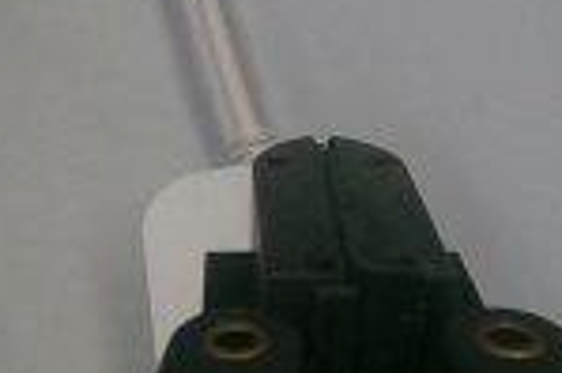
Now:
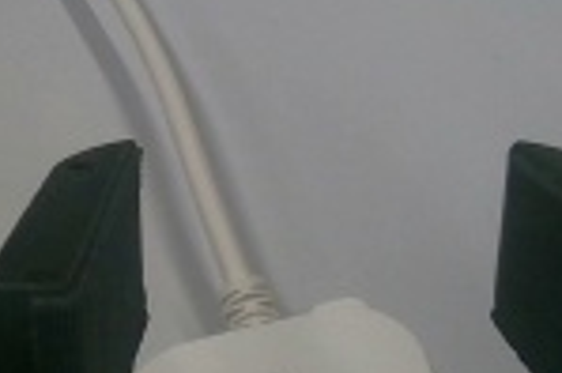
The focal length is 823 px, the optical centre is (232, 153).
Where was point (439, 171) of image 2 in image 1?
[434, 56]
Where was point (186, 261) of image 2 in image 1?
[204, 120]
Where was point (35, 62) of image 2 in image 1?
out of view
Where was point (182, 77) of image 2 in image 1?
out of view
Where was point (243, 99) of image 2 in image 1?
out of view
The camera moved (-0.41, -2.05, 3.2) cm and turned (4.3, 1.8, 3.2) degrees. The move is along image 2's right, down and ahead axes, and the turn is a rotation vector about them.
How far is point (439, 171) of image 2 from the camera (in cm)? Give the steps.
Match in image 1: (434, 56)
Lens distortion: small
Corrected for the turn = (434, 56) rotated by (-4.3, -1.8, -3.2) degrees = (402, 108)
Disparity in y = 108 - 171 = -63 px
Pixels from centre = 108 - 153 = -45 px
Depth = (focal length * move down - pixels from centre * move ahead) / disparity = (823 * (-2.05) - (-45) * 3.2) / (-63) = (-1687.15 - (-144)) / (-63) = -1543.15 / (-63) = 24.5 cm
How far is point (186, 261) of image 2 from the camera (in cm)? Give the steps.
Match in image 1: (204, 120)
Lens distortion: small
Corrected for the turn = (204, 120) rotated by (-4.3, -1.8, -3.2) degrees = (178, 184)
Disparity in y = 184 - 261 = -77 px
Pixels from centre = 184 - 153 = 31 px
Depth = (focal length * move down - pixels from centre * move ahead) / disparity = (823 * (-2.05) - 31 * 3.2) / (-77) = (-1687.15 - 99.2) / (-77) = -1786.35 / (-77) = 23.2 cm
